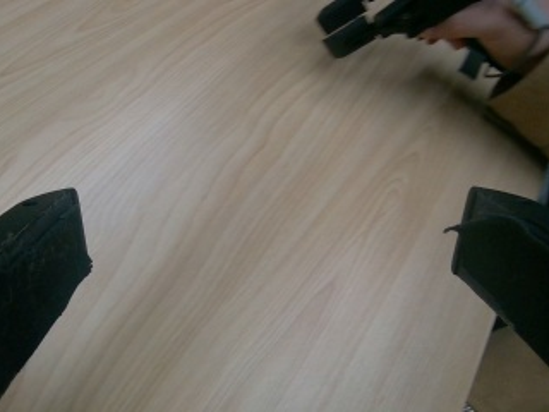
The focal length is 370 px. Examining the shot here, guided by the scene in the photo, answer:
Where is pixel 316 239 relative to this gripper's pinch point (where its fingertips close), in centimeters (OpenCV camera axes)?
(3.1, 2.4, 17.6)

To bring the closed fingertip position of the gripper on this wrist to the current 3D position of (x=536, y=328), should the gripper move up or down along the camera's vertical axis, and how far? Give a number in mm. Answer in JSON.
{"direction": "down", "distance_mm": 20}

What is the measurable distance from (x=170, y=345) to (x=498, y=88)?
1.209 feet

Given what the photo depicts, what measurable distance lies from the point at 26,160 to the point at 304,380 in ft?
0.797

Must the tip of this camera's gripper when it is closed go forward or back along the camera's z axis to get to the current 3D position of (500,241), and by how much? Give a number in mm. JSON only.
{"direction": "back", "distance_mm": 36}

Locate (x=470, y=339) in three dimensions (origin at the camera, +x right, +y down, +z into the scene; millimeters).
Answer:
(148, 101, 293)

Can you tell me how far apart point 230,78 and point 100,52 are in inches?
4.43

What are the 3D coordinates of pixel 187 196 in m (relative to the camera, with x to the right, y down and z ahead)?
(-0.065, -0.007, 0.272)

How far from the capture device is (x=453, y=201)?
1.122 feet

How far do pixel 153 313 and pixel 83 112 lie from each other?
0.536 feet

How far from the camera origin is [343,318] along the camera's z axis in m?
0.269

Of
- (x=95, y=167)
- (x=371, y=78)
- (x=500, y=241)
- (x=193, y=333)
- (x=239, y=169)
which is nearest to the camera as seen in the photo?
(x=500, y=241)

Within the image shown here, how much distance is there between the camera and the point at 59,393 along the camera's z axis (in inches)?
7.90

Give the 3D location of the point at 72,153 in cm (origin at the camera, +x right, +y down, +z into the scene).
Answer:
(-14.7, -3.8, 26.0)

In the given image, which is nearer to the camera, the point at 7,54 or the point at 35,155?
the point at 35,155

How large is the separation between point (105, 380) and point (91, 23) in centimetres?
28.9

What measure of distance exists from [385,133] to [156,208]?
0.220 m

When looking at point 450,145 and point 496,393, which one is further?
point 450,145

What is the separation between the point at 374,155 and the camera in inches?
13.40

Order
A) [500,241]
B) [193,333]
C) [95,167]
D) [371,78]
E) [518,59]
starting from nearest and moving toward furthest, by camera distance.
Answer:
[500,241] < [193,333] < [95,167] < [518,59] < [371,78]

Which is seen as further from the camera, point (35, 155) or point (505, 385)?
point (505, 385)

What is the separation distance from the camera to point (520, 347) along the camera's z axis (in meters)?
0.317

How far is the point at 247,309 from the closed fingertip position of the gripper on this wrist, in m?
0.157

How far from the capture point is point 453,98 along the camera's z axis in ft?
1.329

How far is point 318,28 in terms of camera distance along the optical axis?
39.3 cm

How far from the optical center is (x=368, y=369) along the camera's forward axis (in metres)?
0.260

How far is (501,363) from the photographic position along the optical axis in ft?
1.026
